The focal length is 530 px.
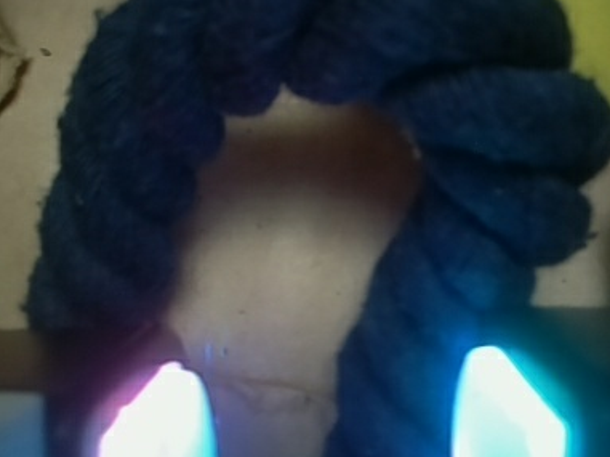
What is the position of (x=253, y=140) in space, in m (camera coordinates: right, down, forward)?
(-0.008, -0.013, 0.077)

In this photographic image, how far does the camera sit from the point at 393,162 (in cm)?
7.7

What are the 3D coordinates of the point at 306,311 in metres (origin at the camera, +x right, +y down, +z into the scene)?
(0.000, 0.012, 0.075)

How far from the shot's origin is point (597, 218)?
0.08 m

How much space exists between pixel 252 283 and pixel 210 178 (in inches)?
0.64

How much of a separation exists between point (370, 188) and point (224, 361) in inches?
1.24

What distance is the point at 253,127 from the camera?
7.7 cm

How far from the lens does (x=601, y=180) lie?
0.08m

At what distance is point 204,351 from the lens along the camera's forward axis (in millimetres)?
74

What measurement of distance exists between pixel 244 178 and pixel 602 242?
2.08 inches

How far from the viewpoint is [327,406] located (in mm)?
73

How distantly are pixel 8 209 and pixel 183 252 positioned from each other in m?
0.03

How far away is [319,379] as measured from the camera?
2.90 inches

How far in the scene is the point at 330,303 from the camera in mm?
75

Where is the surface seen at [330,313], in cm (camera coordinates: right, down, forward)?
(0.4, 1.2, 7.5)

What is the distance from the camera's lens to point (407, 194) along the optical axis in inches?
3.01

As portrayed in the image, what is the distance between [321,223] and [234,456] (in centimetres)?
3.3
